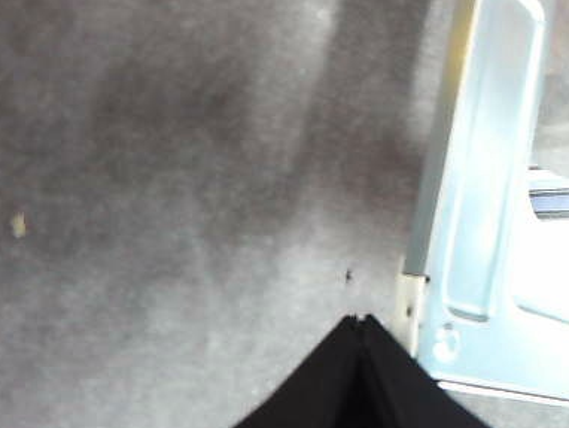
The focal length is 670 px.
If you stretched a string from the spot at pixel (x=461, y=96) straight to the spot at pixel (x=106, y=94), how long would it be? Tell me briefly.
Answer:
About 7.1cm apart.
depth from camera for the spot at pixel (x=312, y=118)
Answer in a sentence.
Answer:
It's about 17.4cm away.
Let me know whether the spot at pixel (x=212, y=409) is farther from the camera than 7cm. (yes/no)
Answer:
Yes.
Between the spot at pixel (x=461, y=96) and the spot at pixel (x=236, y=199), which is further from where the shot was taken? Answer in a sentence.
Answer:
That's the spot at pixel (x=236, y=199).
